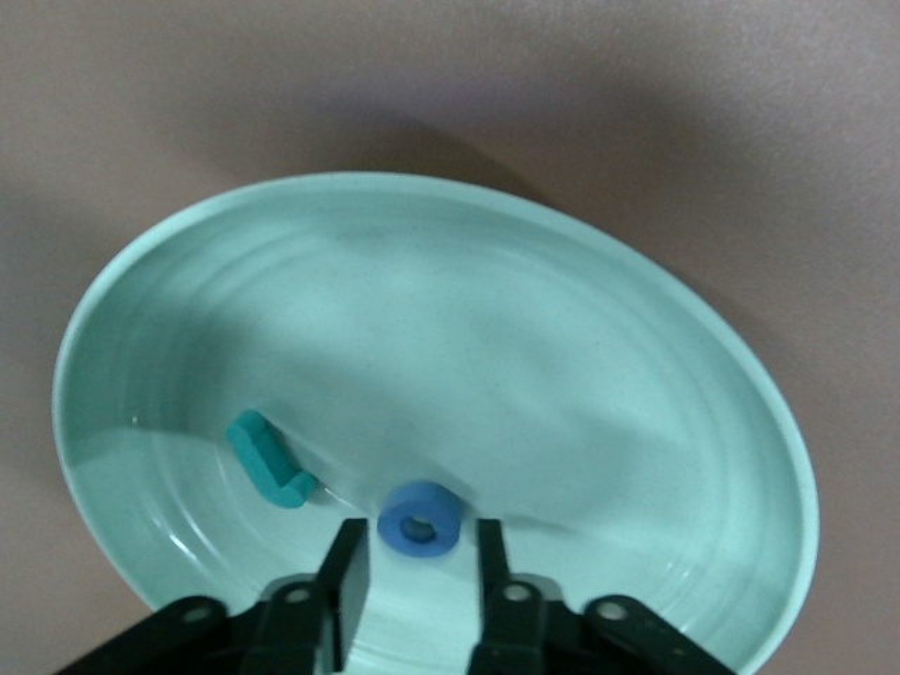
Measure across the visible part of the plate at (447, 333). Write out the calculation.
Actual span ≈ 17.7 cm
Edges: (55, 423), (795, 423)
Apparent span = 795 - 55 = 740 px
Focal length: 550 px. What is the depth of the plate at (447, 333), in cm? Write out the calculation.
Distance from the camera = focal length × actual span / apparent span = 550 × 17.7 / 740 = 13.2 cm
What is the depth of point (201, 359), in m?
0.152
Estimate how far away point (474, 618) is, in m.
0.186
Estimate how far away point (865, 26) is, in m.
0.097
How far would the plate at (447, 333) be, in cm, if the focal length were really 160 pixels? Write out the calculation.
Distance from the camera = focal length × actual span / apparent span = 160 × 17.7 / 740 = 3.8 cm
